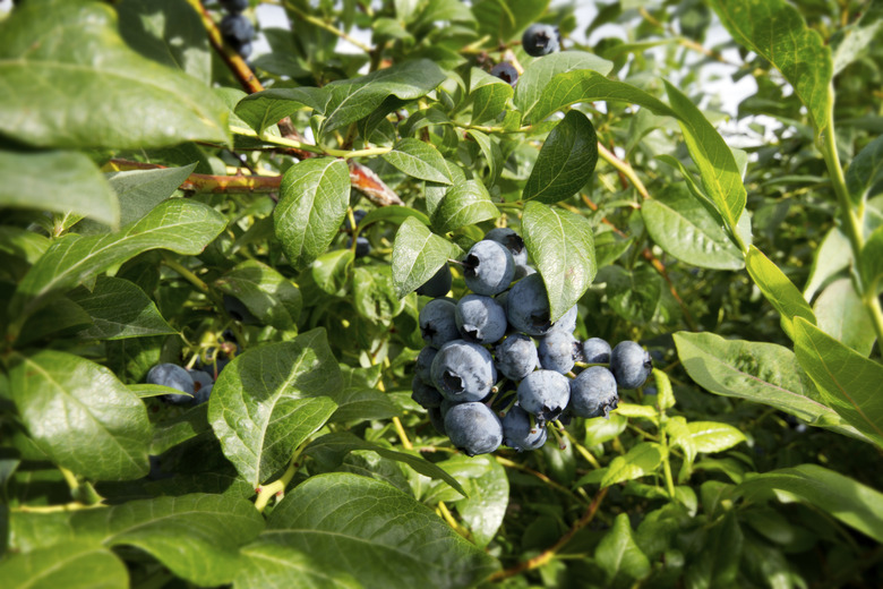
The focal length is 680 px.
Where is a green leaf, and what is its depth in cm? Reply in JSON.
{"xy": [117, 250], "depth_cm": 14.4}
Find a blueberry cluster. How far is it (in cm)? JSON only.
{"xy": [511, 355], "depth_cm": 17.5}
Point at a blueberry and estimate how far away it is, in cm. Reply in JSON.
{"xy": [463, 372], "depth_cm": 17.0}
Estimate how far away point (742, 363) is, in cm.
20.1
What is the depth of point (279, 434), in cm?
17.6
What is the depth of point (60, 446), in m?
0.127
